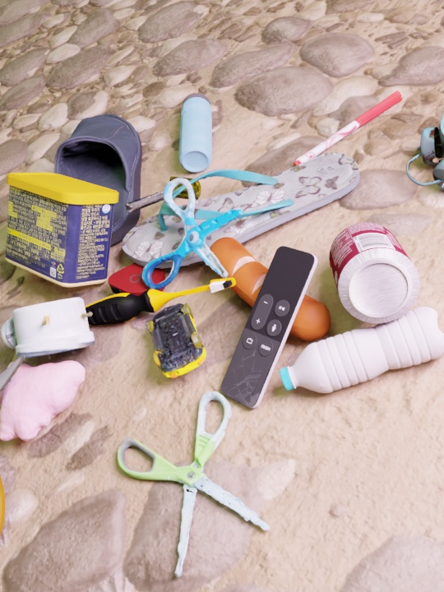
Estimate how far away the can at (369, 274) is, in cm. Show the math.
Edges: (373, 223), (373, 324)
Physical size across the line of sight ≈ 8.8 cm
Size in the image = 324 - 223 = 101 px
Focal length ≈ 750 px
Distance from the camera = focal length × physical size / size in the image = 750 × 8.8 / 101 = 65.3 cm
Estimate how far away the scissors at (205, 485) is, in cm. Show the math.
Edges: (200, 398), (268, 530)
Physical size across the line of sight ≈ 12.8 cm
Size in the image = √((268 - 200)² + (530 - 398)²) = 148 px
Distance from the camera = focal length × physical size / size in the image = 750 × 12.8 / 148 = 64.9 cm
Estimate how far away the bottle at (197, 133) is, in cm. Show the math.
Edges: (197, 93), (194, 173)
Physical size across the line of sight ≈ 10.1 cm
Size in the image = √((197 - 194)² + (173 - 93)²) = 80 px
Distance from the camera = focal length × physical size / size in the image = 750 × 10.1 / 80 = 94.7 cm
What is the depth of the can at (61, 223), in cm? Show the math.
Edges: (61, 174), (61, 286)
Physical size across the line of sight ≈ 12.9 cm
Size in the image = 286 - 174 = 112 px
Distance from the camera = focal length × physical size / size in the image = 750 × 12.9 / 112 = 86.4 cm
